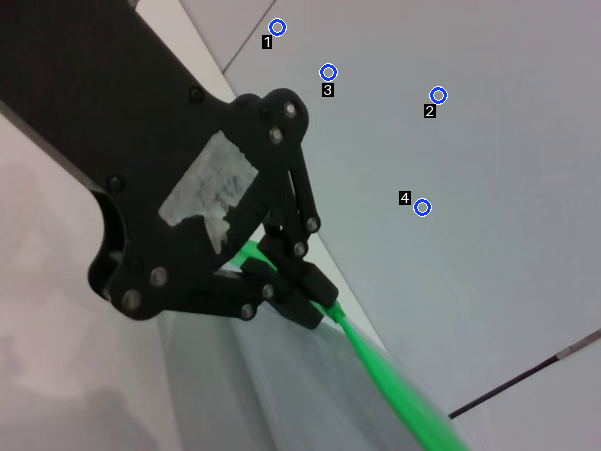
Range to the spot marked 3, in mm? 511 millimetres or so.
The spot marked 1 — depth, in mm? I'd estimate 549 millimetres.
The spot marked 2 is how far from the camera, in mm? 443 millimetres, roughly.
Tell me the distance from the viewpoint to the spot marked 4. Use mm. It's 452 millimetres away.
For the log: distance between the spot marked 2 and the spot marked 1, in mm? Roughly 190 millimetres in a straight line.
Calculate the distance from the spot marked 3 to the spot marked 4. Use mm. Best guess: 154 millimetres.
